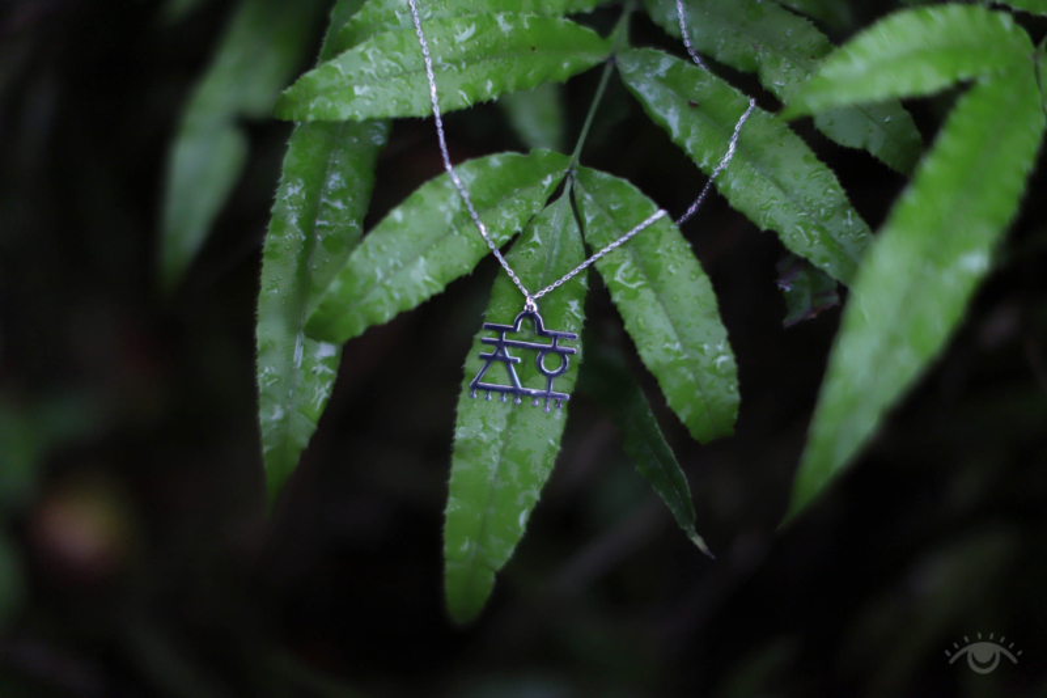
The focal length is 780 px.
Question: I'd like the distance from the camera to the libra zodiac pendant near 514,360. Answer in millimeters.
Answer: 153 millimeters

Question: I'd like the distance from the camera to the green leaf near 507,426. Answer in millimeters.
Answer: 151 millimeters

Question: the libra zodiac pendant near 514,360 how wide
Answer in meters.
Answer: 0.023 meters

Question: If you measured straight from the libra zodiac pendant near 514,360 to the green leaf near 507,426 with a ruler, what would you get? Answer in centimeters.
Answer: 1.3 centimeters

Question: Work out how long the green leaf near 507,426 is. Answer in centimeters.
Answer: 8.4 centimeters

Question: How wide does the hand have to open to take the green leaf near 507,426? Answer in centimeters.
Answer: 2.0 centimeters

